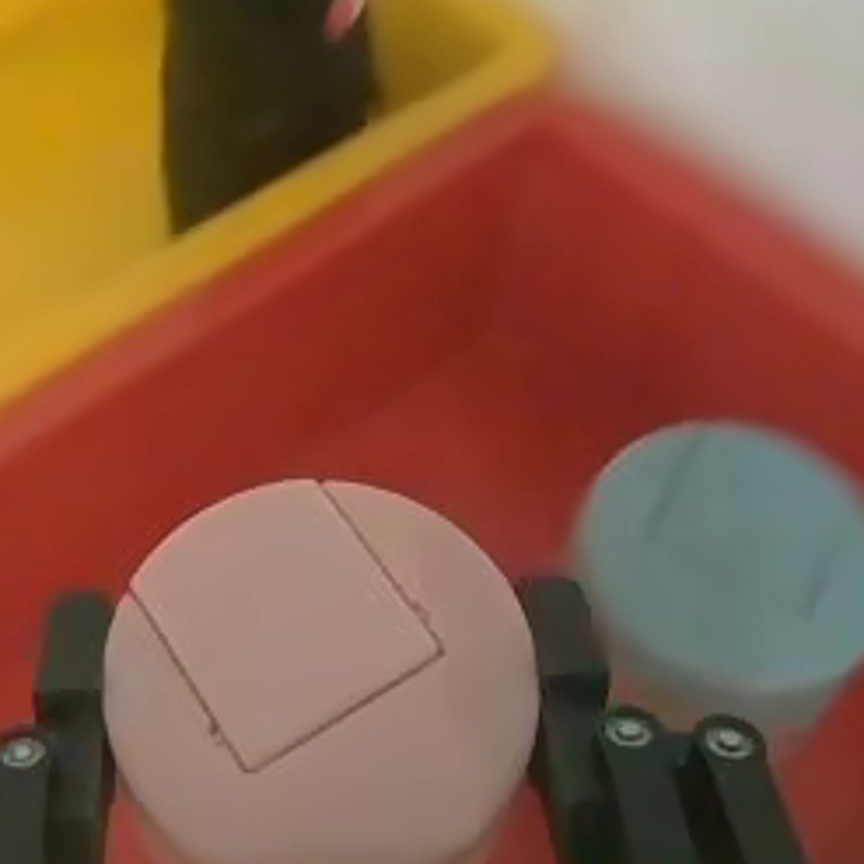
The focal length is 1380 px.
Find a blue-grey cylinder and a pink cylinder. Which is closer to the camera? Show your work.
Blue-grey cylinder: pixel (736, 561), depth ≈ 21.3 cm
Pink cylinder: pixel (309, 715), depth ≈ 15.4 cm
Comparison: 15.4 < 21.3
Closer: pink cylinder
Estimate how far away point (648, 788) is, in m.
0.145
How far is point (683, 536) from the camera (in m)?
0.216
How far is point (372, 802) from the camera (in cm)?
15.0
